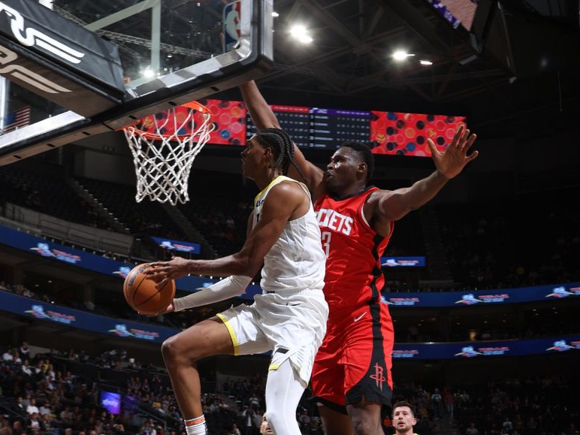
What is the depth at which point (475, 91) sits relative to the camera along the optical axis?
26310mm

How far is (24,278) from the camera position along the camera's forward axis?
24483mm

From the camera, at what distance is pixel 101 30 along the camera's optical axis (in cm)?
459

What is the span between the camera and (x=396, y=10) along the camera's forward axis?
40.8ft

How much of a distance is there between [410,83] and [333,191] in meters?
21.2

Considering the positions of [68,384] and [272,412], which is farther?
[68,384]

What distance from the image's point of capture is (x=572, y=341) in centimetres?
2544

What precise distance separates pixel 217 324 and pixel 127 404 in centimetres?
1506

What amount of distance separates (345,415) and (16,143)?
2645 mm

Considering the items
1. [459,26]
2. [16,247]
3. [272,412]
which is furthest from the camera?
[16,247]

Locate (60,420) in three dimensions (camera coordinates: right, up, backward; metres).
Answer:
(-4.62, -4.08, -15.42)

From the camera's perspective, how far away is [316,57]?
2390 cm

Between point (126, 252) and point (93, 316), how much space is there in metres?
3.16

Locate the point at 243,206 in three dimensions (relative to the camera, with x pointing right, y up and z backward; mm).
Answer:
(-1869, 449, -30474)

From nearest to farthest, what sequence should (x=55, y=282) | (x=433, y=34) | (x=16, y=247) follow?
(x=433, y=34), (x=16, y=247), (x=55, y=282)

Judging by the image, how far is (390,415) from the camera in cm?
2036

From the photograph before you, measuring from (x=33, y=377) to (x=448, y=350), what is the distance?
1505 cm

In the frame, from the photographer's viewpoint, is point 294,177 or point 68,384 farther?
point 68,384

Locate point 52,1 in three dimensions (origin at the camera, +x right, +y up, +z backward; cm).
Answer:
(-139, 126, -446)

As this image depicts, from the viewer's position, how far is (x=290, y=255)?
4040 millimetres

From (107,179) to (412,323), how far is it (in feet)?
42.7

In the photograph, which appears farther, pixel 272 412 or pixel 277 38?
pixel 277 38

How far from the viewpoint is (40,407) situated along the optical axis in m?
15.4
